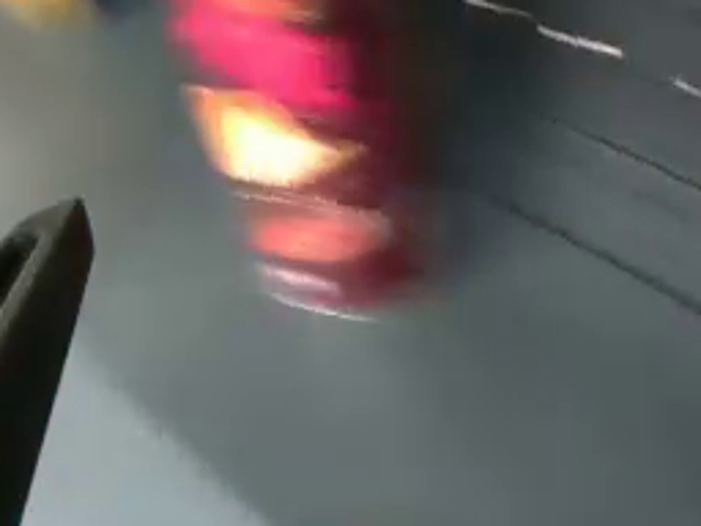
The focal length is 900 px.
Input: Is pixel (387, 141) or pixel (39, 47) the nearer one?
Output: pixel (387, 141)
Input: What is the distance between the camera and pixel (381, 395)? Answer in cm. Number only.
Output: 33.0
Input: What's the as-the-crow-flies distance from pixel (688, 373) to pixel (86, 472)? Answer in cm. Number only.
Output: 22.1
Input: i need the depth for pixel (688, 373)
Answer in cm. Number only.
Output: 32.1
